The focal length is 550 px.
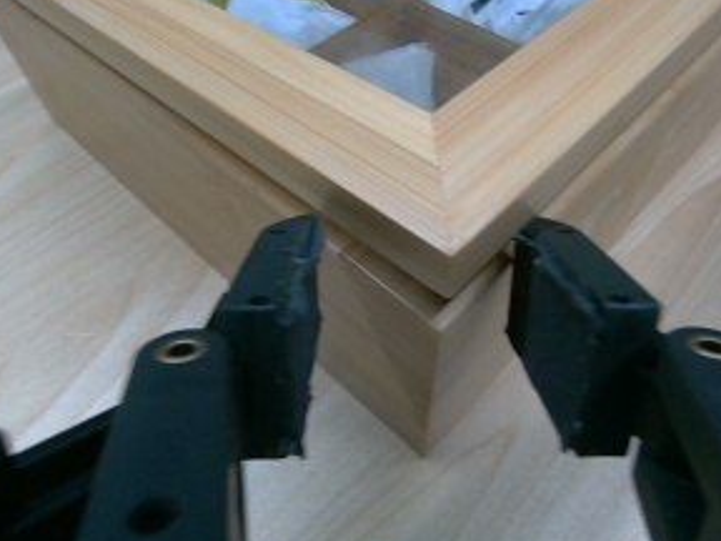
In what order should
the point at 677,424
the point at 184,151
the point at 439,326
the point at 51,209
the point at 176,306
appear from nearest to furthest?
1. the point at 677,424
2. the point at 439,326
3. the point at 184,151
4. the point at 176,306
5. the point at 51,209

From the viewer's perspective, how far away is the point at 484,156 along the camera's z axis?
0.09m

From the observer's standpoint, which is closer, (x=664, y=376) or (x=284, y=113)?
(x=664, y=376)

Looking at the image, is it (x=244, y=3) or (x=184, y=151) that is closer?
(x=184, y=151)

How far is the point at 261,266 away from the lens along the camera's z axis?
87 mm

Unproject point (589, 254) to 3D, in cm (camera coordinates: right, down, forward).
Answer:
(3.6, -0.3, 8.4)

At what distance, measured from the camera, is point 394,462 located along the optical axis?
6.10 inches

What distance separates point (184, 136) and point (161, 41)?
0.02 meters

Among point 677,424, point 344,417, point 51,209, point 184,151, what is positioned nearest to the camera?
point 677,424

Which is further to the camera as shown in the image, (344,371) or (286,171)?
(344,371)

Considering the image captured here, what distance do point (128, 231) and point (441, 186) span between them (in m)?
0.16

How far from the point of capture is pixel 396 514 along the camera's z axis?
0.481ft

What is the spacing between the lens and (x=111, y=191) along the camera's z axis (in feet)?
0.74

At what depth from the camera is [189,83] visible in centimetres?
10.7

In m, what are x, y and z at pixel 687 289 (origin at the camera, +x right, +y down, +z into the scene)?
(0.112, 0.006, 0.182)

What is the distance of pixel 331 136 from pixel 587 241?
4.7 centimetres

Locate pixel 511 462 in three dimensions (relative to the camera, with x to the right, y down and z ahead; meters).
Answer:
(0.043, 0.054, 0.152)

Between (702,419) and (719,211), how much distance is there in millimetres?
176

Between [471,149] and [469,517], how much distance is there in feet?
0.34

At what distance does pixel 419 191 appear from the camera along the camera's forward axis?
0.09 m

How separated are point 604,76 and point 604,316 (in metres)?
0.05

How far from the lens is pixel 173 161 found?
0.507ft

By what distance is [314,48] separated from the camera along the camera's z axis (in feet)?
0.55
